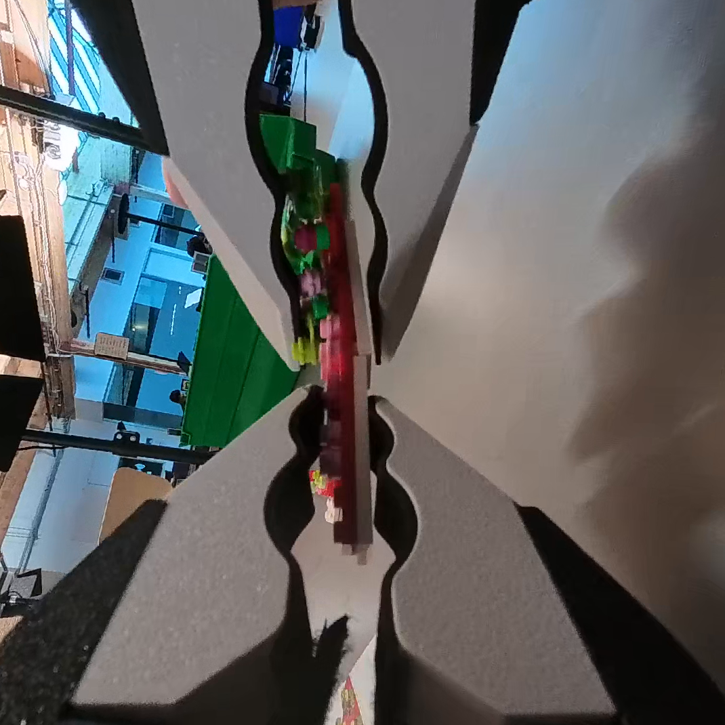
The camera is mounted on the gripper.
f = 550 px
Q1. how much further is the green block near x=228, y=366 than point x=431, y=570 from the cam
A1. approx. 44.4 cm

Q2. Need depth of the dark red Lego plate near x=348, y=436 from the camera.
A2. approx. 12.5 cm

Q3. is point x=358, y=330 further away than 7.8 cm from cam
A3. yep

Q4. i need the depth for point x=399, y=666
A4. approx. 6.5 cm

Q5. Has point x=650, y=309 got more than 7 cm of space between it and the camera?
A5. yep

